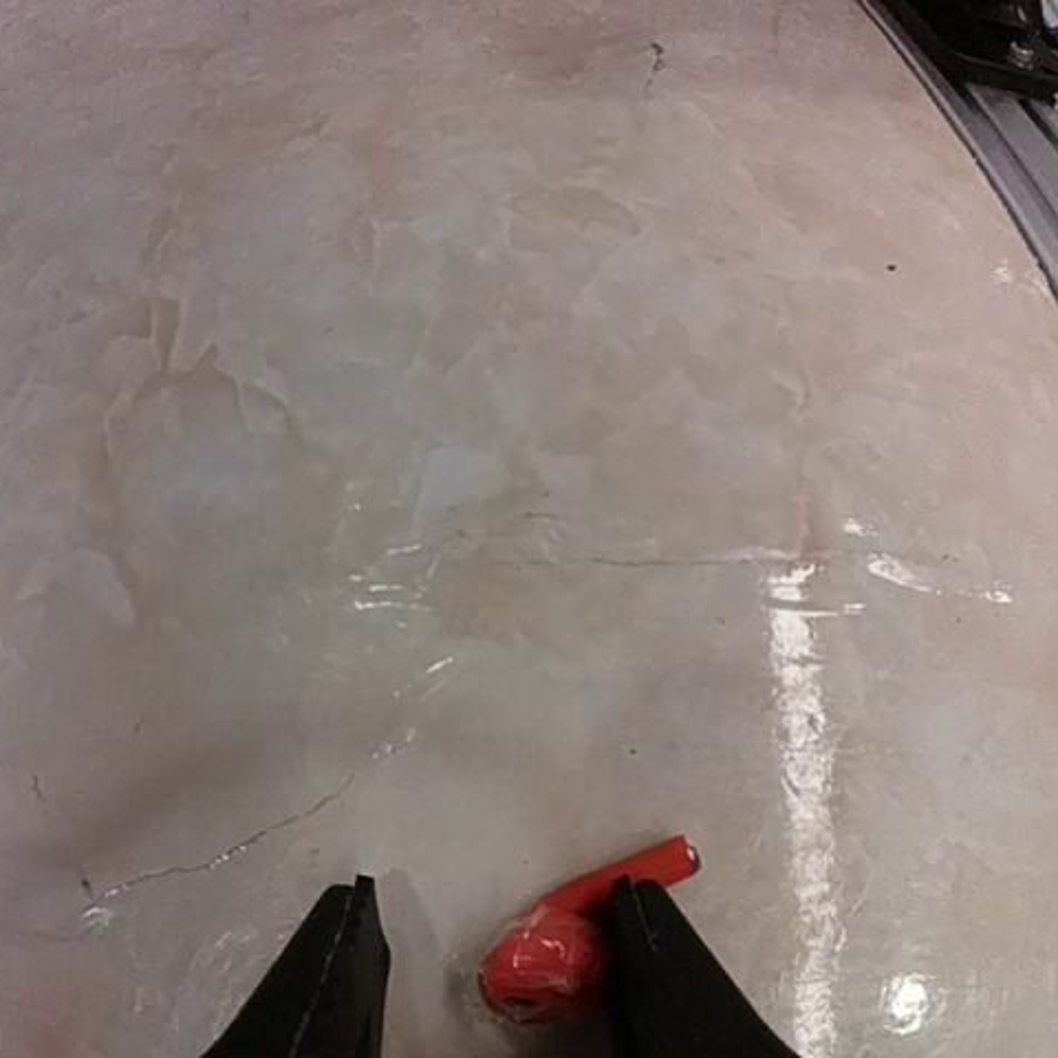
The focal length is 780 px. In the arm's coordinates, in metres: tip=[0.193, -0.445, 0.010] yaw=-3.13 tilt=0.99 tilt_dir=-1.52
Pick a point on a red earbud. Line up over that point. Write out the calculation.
Red earbud: pixel (547, 957)
Going straight down, the gripper lands at: (492, 916)
Error right in the image ≈ 0.007 m
Error up in the image ≈ -0.006 m
Image right, in the arm's axes = (cos(yaw), sin(yaw)) = (cos(-3.13), sin(-3.13)) = (-1.000, -0.012)
Image up, in the arm's axes = (-sin(yaw), cos(yaw)) = (0.012, -1.000)
Move = error right × image right + error up × image up = 0.007 × (-1.000, -0.012) + (-0.006) × (0.012, -1.000) = (-0.007, 0.006) m
New position = tip + move = (0.193, -0.445) + (-0.007, 0.006) = (0.186, -0.439) m
Distance to move = √((-0.007)² + 0.006²) = 0.009 m
Lined up to begin with (within 0.02 m)? 0.009 < 0.02, so yes
